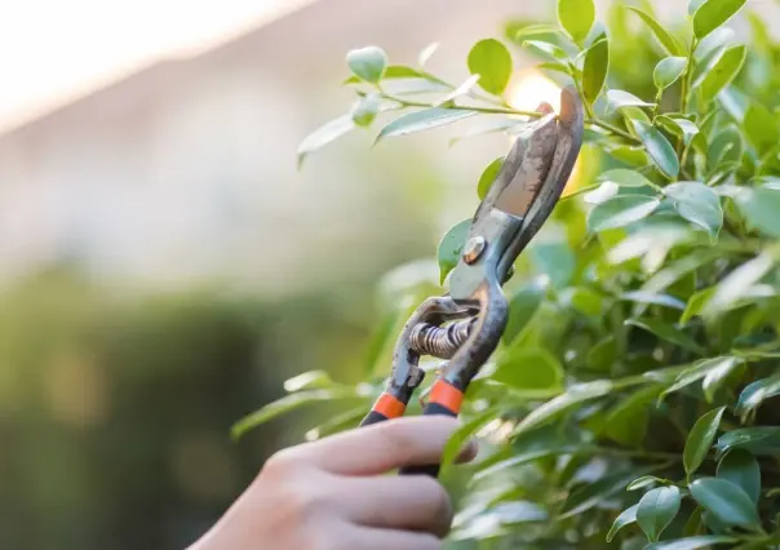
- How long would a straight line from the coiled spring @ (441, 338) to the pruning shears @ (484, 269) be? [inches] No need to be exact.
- About 1 in
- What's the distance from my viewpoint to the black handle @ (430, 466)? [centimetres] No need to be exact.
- About 51 cm
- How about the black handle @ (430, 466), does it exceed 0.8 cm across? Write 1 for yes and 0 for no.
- 1
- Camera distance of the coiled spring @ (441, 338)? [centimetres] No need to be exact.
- About 53 cm
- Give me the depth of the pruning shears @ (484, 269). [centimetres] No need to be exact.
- About 52 cm
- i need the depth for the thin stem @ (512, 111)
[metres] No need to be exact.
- About 0.53 m
